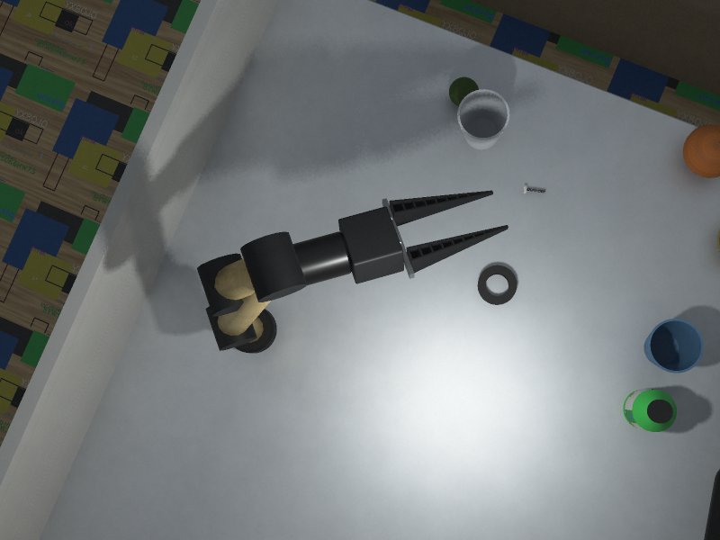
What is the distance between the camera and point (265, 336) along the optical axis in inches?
58.42

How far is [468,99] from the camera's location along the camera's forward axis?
56.39 inches

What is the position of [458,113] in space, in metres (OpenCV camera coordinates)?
(0.132, -0.210, 1.423)

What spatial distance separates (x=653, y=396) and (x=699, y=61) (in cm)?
97.2

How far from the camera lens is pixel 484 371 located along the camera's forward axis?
148.6cm

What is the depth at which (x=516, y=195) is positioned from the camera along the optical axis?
1.508m

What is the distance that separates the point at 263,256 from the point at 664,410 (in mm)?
594

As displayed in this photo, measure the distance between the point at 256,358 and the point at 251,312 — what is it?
333 mm

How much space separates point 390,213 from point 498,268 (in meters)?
0.312

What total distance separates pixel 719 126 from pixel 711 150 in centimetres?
4.1

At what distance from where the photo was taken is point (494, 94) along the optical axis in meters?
1.421

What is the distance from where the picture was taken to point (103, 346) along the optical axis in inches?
57.00

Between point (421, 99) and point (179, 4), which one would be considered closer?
point (421, 99)

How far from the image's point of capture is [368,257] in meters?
1.170

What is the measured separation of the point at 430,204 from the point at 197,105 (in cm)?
39.0

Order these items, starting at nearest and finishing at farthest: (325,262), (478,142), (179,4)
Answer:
1. (325,262)
2. (478,142)
3. (179,4)

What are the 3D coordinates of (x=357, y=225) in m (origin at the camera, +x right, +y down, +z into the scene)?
(-0.003, -0.050, 1.193)

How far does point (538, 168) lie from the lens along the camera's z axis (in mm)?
1510

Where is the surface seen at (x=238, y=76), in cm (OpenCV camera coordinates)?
(-17.6, -28.2, 153.9)

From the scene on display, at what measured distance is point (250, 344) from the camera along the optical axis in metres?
1.484

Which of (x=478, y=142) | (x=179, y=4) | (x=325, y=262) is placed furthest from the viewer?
(x=179, y=4)

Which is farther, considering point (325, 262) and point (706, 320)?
point (706, 320)

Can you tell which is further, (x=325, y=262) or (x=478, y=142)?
(x=478, y=142)
